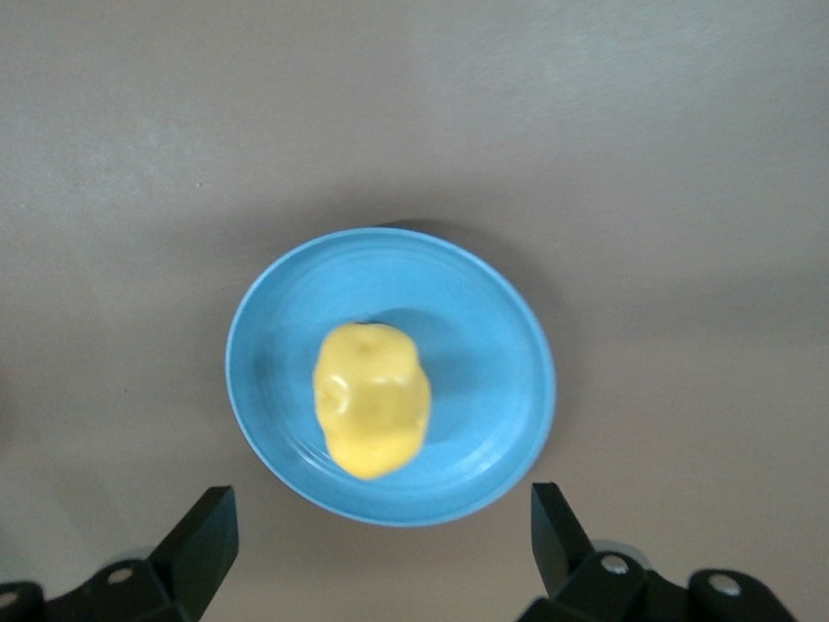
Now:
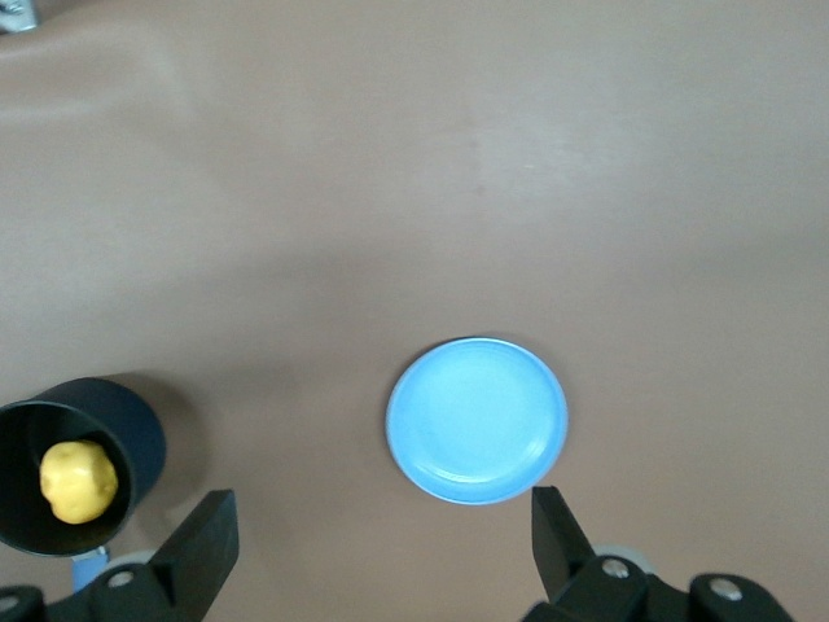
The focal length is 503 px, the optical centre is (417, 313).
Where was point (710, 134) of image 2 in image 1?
out of view
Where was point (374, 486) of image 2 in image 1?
[235, 480]
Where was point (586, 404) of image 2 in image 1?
[595, 379]
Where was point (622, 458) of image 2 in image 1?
[659, 478]
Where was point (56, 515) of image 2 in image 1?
out of view
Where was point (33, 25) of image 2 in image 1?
out of view
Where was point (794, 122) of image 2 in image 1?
out of view
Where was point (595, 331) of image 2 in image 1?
[623, 236]
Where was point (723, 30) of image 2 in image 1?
out of view
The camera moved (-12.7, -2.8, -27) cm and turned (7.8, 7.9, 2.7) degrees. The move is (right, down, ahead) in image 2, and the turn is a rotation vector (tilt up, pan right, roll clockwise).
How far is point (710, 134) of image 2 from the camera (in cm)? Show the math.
Same point in image 1: out of view, so can't triangulate
Depth ≈ 52.1 cm
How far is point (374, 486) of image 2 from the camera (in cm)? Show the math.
Same point in image 1: (235, 480)
Lens distortion: small
With the camera's turn undone = (235, 480) rotated by (-7.8, -7.9, -2.7) degrees = (149, 586)
Parallax in x = 149 − 374 = -225 px
Pixels from centre = 149 − 417 = -268 px
Depth = (focal length × move right − pixels from centre × move ahead) / parallax = (503 × (-12.7) − (-268) × (-27)) / (-225) = (-6388.1 − 7236) / (-225) = -13624.1 / (-225) = 60.6 cm
